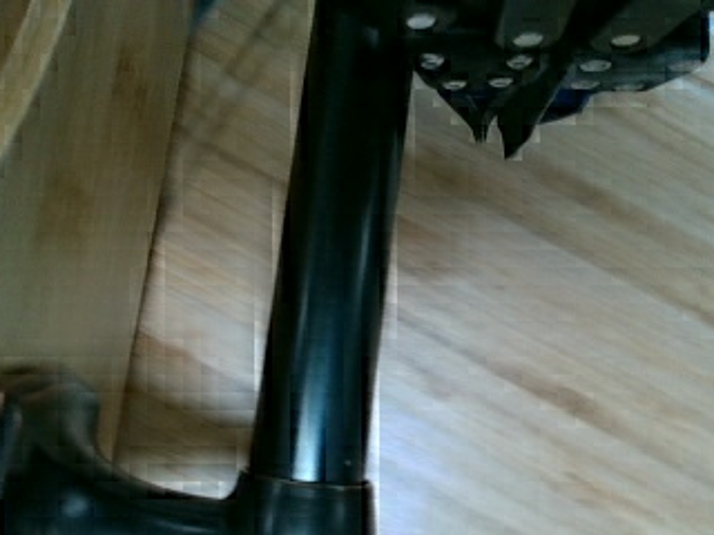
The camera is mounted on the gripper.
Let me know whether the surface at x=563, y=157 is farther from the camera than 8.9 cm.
Yes
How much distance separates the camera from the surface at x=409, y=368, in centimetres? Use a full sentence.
The camera is separated from the surface at x=409, y=368 by 19.9 cm.
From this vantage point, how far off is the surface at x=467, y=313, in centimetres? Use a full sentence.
The estimated depth of the surface at x=467, y=313 from the camera is 20.2 cm.
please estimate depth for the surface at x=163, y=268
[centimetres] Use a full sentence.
In camera coordinates, the surface at x=163, y=268 has a depth of 19.8 cm.
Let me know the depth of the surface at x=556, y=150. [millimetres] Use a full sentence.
Measured from the camera, the surface at x=556, y=150 is 211 mm away.
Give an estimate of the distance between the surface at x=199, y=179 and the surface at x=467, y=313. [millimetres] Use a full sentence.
The actual distance between the surface at x=199, y=179 and the surface at x=467, y=313 is close to 88 mm.
